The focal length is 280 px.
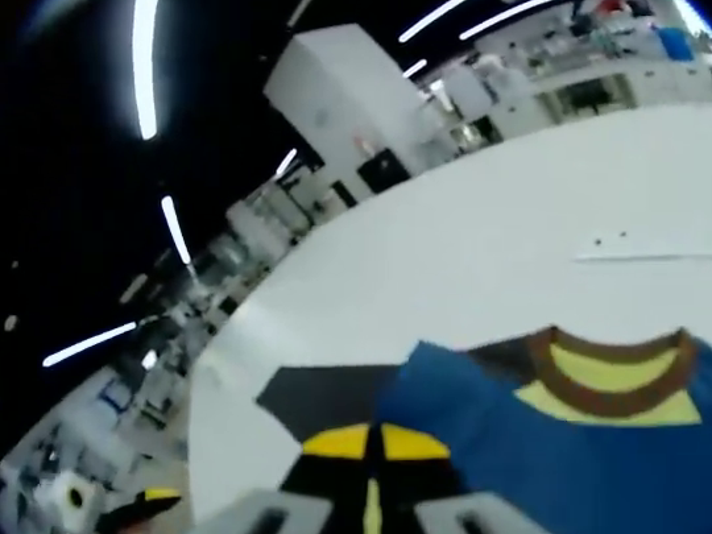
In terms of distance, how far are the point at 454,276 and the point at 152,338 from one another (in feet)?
19.924

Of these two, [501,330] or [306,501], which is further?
[501,330]

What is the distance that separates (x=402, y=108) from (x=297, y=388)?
9.526ft

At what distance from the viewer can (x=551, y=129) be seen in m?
0.577

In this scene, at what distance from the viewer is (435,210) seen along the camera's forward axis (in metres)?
0.621

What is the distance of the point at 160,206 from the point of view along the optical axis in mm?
3834

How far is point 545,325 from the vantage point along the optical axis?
20.0 centimetres

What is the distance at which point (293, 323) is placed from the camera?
0.632m

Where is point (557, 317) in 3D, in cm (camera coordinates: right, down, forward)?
(17.8, 4.0, 19.6)

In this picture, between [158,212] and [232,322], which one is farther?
[158,212]

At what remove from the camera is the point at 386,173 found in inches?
96.78

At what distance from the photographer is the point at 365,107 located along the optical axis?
2.309 metres

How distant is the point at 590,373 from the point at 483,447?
94 millimetres

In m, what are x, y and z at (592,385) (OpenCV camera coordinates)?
(0.160, 0.075, 0.122)

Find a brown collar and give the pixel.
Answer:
[609,350]

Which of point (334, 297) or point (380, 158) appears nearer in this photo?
point (334, 297)

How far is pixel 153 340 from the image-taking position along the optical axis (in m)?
4.412

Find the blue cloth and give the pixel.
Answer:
[593, 484]

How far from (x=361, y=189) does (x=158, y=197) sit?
3.349 metres
